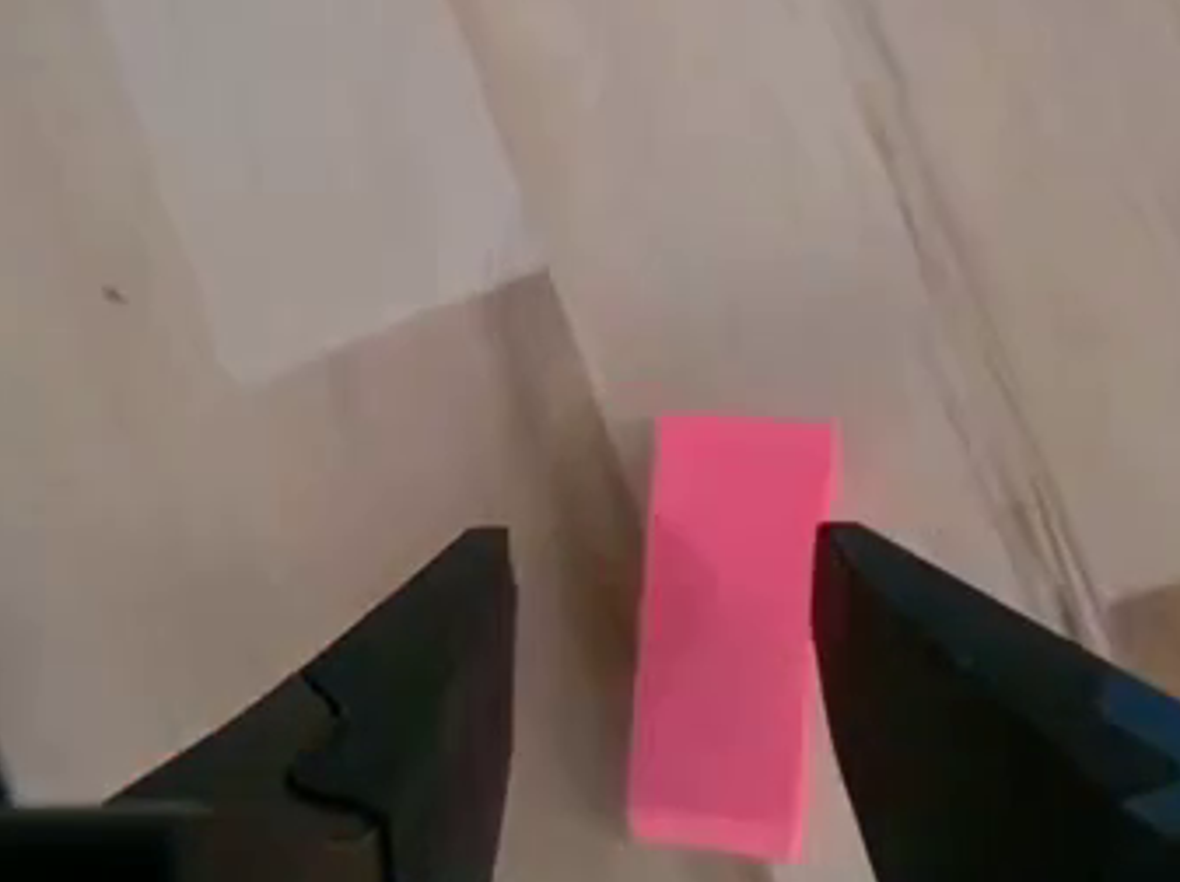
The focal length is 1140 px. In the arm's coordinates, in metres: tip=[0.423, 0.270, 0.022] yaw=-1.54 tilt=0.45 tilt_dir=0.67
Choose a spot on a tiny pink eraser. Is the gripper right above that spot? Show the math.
Tiny pink eraser: pixel (733, 631)
Spot straight below the gripper: (703, 548)
Offset right in the picture ≈ 0.004 m
Offset up in the picture ≈ -0.009 m
Picture right, in the arm's axes = (cos(yaw), sin(yaw)) = (cos(-1.54), sin(-1.54)) = (0.031, -1.000)
Picture up, in the arm's axes = (-sin(yaw), cos(yaw)) = (1.000, 0.031)
Move = offset right × picture right + offset up × picture up = 0.004 × (0.031, -1.000) + (-0.009) × (1.000, 0.031) = (-0.009, -0.004) m
Target = tip + move = (0.423, 0.270) + (-0.009, -0.004) = (0.414, 0.266) m
Distance to move = √((-0.009)² + (-0.004)²) = 0.010 m
Lined up (within 0.02 m)? 0.010 < 0.02, so yes
